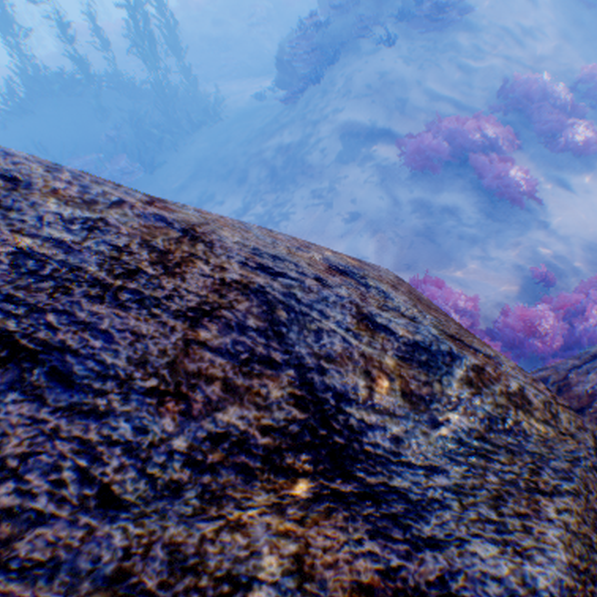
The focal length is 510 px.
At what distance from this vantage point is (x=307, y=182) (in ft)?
39.8

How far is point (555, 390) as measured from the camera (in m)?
3.06

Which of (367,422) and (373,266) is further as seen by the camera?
(373,266)

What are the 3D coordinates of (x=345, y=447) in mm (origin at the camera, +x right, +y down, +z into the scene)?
(124, 371, 1291)

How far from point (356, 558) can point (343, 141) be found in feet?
39.5

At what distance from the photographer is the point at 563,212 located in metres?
9.41

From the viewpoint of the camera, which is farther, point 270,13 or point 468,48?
point 270,13

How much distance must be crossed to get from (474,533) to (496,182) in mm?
9584

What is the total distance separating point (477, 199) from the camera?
9.85 m

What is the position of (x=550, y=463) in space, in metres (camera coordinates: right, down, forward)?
(0.72, 0.46, 1.40)

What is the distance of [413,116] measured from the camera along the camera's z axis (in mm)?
11929

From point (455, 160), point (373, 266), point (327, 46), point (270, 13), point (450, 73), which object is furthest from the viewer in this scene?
point (270, 13)

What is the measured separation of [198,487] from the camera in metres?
1.13

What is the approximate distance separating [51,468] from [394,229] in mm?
9485

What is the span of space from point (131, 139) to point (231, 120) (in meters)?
3.55

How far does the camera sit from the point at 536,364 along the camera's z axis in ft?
22.3

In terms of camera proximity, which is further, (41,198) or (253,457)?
(41,198)

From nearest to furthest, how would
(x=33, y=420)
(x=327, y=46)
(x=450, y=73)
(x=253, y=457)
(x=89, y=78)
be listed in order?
(x=33, y=420)
(x=253, y=457)
(x=450, y=73)
(x=327, y=46)
(x=89, y=78)

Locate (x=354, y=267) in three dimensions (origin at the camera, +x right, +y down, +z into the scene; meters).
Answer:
(0.24, -0.13, 2.06)

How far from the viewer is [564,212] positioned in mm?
9403

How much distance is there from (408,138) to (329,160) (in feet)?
6.87

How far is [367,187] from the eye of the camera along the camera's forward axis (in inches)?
434

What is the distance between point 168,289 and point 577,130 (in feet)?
37.3
